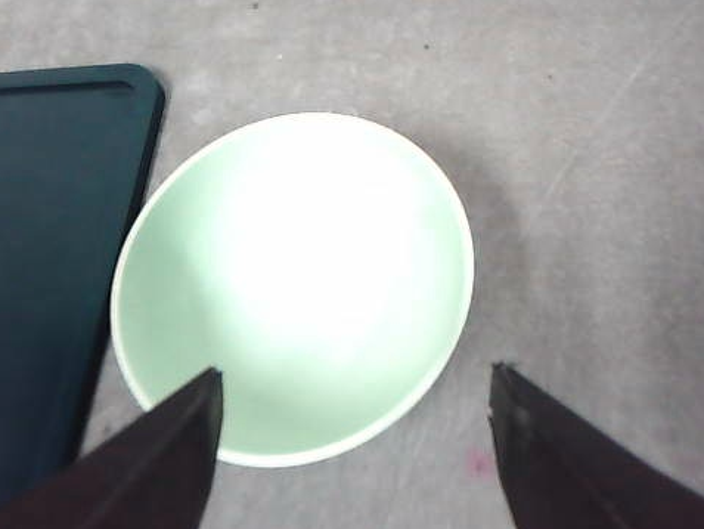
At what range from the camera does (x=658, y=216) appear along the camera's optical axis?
28.0 centimetres

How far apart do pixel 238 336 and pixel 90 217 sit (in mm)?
104

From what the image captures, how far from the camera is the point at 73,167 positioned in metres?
0.353

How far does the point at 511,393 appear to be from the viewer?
0.113m

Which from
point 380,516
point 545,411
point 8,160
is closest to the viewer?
point 545,411

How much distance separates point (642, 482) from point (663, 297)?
0.203m

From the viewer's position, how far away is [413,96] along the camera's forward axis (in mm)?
329

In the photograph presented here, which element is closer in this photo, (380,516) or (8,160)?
(380,516)

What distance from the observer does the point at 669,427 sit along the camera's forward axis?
0.250m

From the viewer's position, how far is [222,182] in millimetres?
288

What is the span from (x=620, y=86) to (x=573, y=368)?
13.6cm

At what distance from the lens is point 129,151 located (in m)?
0.345

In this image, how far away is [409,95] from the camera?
0.330m

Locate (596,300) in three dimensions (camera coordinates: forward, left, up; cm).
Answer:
(27.3, -9.9, -1.5)

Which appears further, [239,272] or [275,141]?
[239,272]

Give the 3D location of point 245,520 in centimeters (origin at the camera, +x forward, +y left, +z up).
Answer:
(27.2, 4.2, -10.1)

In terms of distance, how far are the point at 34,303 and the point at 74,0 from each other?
0.203m

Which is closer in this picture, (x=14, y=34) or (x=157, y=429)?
(x=157, y=429)

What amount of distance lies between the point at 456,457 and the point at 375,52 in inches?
8.07

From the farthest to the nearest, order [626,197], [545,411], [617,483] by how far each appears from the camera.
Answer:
[626,197]
[545,411]
[617,483]

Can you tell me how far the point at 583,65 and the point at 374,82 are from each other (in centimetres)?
10.2

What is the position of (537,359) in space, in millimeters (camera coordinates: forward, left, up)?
(269, -74, -38)

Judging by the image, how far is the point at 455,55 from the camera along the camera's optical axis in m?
0.334
